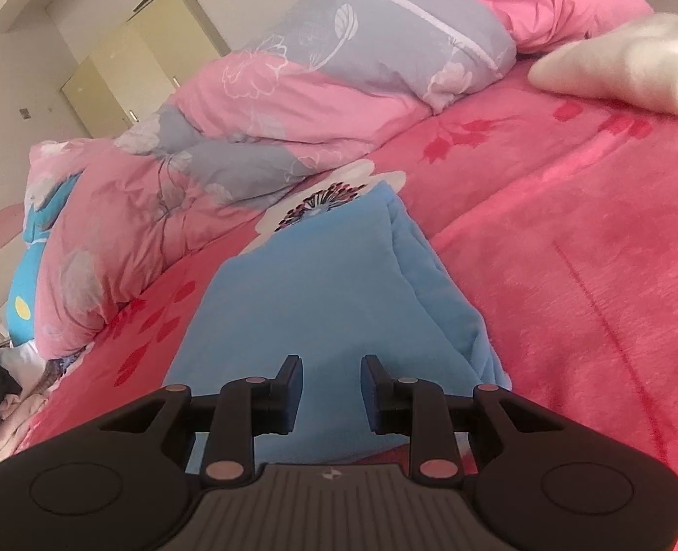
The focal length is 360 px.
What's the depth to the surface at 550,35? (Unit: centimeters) approx. 43.6 centimeters
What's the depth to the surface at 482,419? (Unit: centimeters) approx. 7.5 centimeters
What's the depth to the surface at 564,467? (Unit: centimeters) approx. 5.1 centimeters
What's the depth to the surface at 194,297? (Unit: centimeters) approx. 43.4 centimeters
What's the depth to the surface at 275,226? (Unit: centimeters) approx. 46.8 centimeters
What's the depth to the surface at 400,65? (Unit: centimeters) approx. 44.5 centimeters
